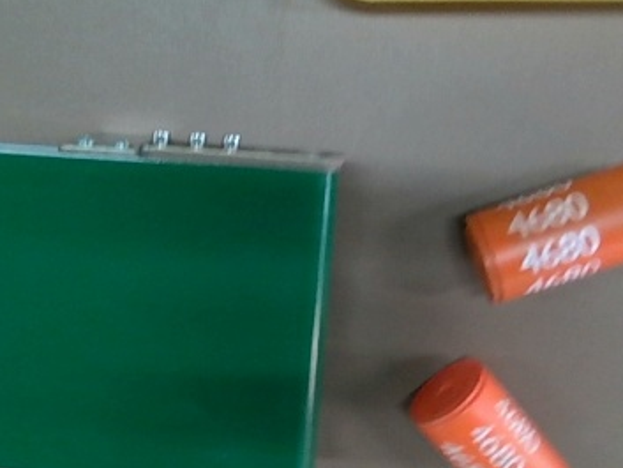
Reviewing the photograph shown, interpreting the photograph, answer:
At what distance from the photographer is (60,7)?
33.0 cm

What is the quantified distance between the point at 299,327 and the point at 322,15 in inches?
5.77

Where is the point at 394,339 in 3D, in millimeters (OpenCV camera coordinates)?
(45, 58, 368)

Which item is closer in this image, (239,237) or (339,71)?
(239,237)

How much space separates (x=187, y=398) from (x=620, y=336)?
0.232 meters

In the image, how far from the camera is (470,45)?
1.088 feet

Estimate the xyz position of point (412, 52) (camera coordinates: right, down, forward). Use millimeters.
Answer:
(47, -85, 333)

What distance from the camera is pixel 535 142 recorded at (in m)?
0.342

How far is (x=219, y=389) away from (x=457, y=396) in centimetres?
12.3

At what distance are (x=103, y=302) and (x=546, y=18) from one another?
240 mm

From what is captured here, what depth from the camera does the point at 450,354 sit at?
37.0cm

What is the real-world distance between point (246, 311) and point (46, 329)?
0.088 metres

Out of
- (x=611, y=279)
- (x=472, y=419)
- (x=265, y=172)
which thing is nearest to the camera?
(x=265, y=172)

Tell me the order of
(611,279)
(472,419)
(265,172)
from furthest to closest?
(611,279), (472,419), (265,172)

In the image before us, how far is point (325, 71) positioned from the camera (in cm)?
33.5

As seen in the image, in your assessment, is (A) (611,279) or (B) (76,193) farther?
(A) (611,279)

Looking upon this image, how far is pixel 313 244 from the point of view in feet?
0.940

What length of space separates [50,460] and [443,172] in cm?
23.5

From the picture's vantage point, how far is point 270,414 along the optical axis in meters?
0.305

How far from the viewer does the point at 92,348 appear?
297 millimetres

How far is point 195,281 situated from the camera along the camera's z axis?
0.290m

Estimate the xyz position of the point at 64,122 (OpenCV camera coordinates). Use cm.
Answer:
(-12.2, -5.5, 34.2)
